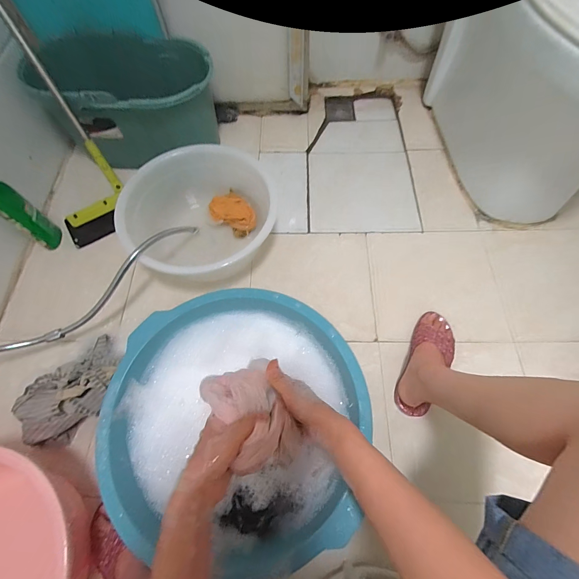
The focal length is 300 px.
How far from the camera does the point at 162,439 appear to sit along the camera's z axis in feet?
1.564

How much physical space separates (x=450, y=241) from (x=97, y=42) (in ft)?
3.382

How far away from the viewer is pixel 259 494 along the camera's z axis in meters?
0.434

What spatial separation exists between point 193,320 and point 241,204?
36.8 cm

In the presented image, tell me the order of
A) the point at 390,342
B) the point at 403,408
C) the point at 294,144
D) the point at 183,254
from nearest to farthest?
the point at 403,408 < the point at 390,342 < the point at 183,254 < the point at 294,144

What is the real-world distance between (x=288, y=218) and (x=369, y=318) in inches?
13.32

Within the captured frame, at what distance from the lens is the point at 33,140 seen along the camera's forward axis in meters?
0.743

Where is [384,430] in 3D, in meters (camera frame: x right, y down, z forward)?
(0.191, 0.282, 0.606)

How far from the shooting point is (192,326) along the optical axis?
52.1 centimetres

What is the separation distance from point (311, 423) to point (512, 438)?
235mm

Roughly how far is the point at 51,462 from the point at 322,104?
3.873 ft

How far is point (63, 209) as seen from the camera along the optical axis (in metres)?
0.821

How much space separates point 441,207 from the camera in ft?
2.645

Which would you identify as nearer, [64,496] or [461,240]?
[64,496]

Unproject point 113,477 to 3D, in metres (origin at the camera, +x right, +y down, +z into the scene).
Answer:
(-0.240, 0.257, 0.411)

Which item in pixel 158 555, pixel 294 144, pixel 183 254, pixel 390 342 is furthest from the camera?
pixel 294 144

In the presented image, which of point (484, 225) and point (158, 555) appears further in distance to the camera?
point (484, 225)

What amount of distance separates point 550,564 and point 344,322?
1.580 feet

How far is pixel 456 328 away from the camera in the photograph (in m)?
0.691

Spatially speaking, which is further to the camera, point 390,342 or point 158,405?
point 390,342

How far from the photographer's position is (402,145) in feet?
2.985

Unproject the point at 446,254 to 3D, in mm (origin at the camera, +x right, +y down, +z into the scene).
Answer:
(394, -87, 758)

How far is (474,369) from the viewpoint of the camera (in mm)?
664
